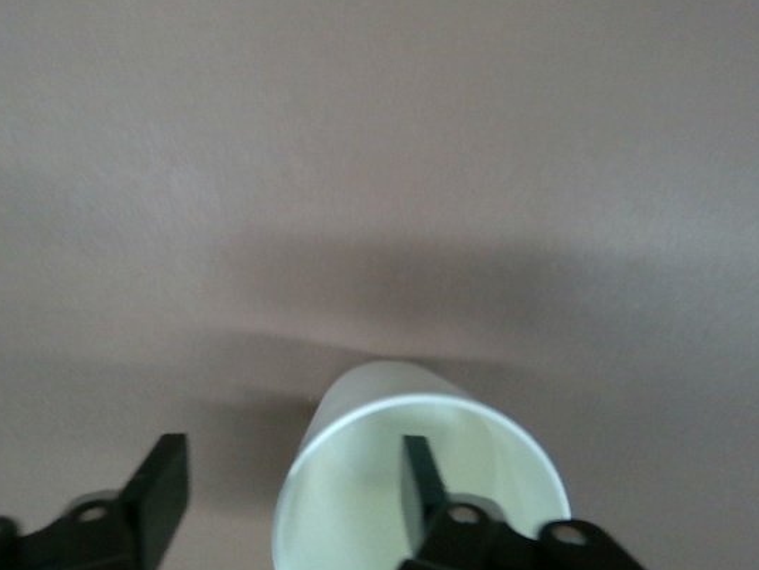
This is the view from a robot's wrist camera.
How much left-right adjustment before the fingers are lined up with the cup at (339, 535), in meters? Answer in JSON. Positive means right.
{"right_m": 0.015}
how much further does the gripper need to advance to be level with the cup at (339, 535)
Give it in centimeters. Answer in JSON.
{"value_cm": 2.5}
